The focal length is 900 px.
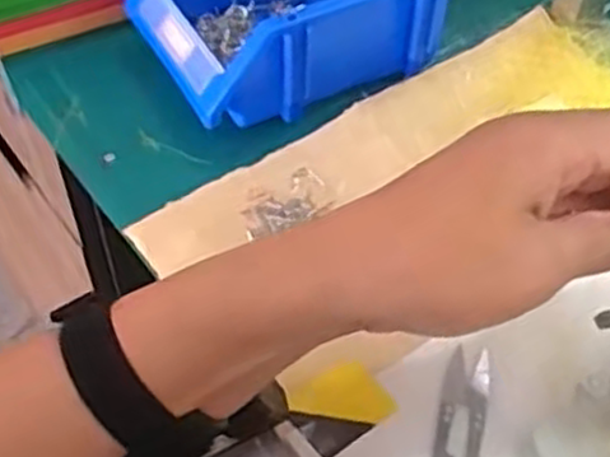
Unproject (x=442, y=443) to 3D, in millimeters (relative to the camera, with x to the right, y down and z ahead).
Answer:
(65, 101, 416)

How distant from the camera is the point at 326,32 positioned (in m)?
0.524

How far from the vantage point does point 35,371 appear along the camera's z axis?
0.326m

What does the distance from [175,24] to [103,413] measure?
1.006ft

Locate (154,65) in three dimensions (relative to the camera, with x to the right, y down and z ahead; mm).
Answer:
(-100, -108, 609)

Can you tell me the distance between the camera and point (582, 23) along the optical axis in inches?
23.95

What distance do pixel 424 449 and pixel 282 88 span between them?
0.771 feet

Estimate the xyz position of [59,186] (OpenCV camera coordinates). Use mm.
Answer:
(-192, -33, 718)

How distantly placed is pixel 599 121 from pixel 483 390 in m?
0.164

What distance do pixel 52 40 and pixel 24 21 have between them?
24 millimetres

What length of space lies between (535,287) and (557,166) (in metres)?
0.045

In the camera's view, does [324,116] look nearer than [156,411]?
No

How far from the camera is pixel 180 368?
0.318 meters

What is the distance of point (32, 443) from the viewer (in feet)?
1.053

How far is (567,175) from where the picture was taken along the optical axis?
0.318 metres

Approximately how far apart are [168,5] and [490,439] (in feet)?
1.082

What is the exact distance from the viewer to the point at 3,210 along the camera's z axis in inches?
59.54

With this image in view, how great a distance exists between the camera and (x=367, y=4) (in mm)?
525

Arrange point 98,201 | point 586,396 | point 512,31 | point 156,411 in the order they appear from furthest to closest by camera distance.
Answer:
point 512,31 > point 98,201 > point 586,396 > point 156,411

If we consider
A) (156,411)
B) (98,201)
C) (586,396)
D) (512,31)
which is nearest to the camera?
(156,411)

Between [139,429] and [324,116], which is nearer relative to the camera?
[139,429]

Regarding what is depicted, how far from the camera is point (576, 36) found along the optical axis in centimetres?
60.1
